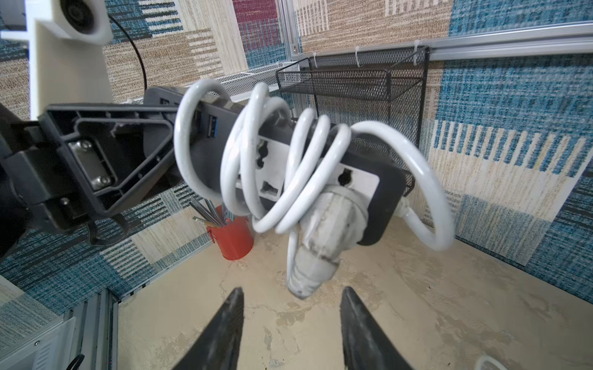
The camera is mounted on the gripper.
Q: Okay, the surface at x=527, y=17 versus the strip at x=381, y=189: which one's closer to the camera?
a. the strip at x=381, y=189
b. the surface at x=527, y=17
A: a
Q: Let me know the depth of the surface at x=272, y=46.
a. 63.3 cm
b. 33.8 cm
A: a
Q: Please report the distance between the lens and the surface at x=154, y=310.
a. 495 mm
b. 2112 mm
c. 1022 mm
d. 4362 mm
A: a
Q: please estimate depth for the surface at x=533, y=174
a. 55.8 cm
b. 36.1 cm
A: b
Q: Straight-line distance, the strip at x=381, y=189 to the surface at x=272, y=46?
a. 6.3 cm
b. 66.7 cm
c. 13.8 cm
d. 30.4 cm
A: b
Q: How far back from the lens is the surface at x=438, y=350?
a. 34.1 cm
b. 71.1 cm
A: a
